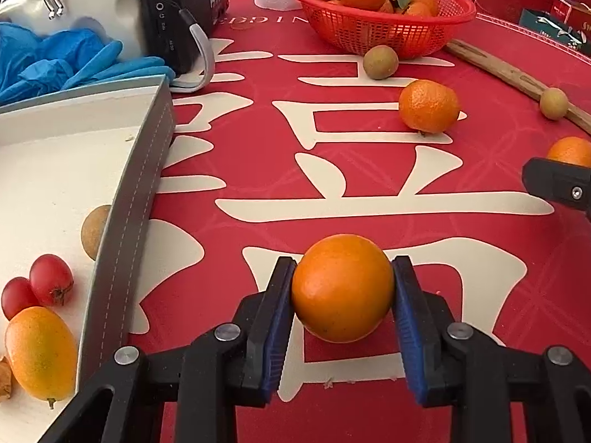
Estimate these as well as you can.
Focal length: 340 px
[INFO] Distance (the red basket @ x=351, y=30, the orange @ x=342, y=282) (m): 0.211
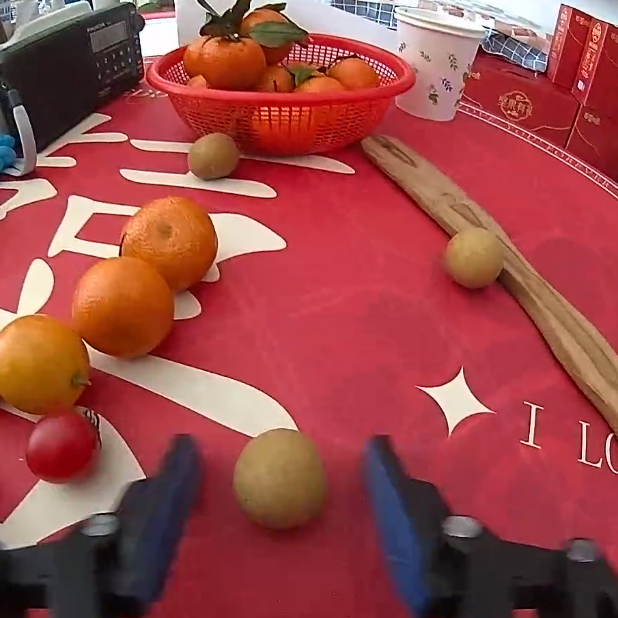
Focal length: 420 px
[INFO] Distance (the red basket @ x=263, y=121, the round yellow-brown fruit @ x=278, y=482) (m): 0.180
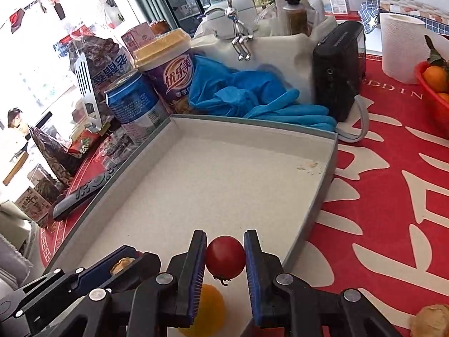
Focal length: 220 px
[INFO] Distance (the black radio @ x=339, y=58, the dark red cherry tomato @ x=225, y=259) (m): 0.195
